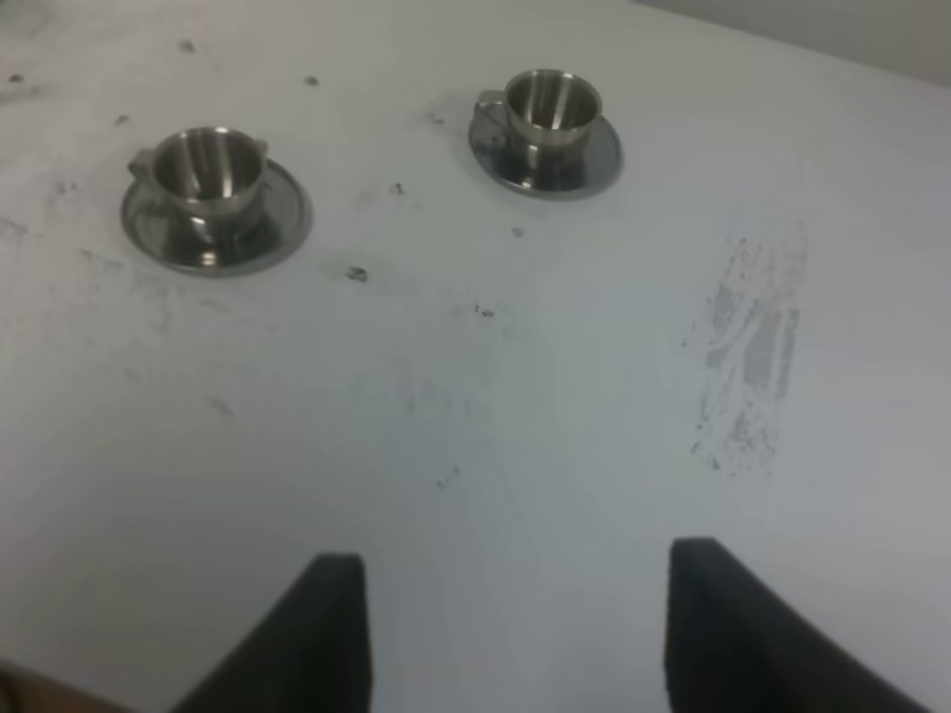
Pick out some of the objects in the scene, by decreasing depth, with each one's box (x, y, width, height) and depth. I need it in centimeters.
- stainless steel cup: [476, 70, 126, 101]; 55.3 cm
- metal saucer: [468, 104, 155, 95]; 55.1 cm
- metal saucer: [122, 160, 190, 118]; 48.9 cm
- stainless steel cup: [129, 126, 138, 118]; 47.9 cm

